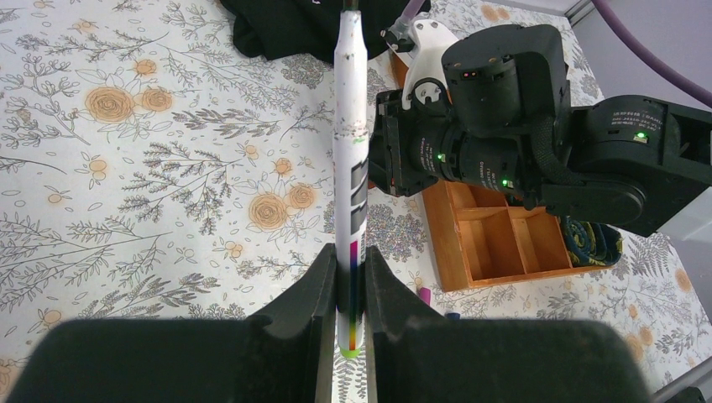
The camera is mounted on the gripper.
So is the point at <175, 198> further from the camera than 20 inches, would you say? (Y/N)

N

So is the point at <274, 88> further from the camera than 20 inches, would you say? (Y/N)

N

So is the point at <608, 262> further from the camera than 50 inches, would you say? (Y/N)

N

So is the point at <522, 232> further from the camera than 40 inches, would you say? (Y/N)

N

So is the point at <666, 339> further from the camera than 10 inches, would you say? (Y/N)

Y

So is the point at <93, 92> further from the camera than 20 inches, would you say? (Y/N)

N

